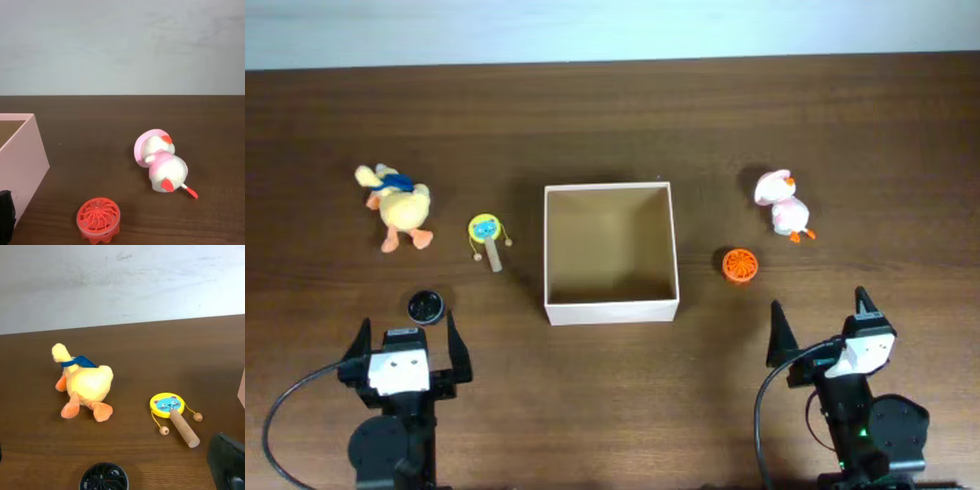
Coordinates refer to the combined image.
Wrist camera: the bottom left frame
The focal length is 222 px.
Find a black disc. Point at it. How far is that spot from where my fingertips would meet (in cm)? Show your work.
Where the fingertips would meet: pixel (103, 446), depth ≈ 9.5 cm
Black disc: pixel (104, 478), depth ≈ 23.4 cm
Ahead = object depth - fingertip depth = 23.4 - 9.5 = 13.9 cm
Right of the fingertips ≈ -0.1 cm
Down from the fingertips ≈ 8.4 cm
Total distance = sqrt(ahead^2 + right^2 + down^2) = sqrt(13.9^2 + (-0.1)^2 + 8.4^2) = 16.2 cm
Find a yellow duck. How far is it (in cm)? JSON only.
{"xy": [84, 384], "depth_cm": 33.4}
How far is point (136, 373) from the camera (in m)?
0.421
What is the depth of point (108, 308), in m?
0.607
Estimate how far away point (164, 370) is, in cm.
41.6
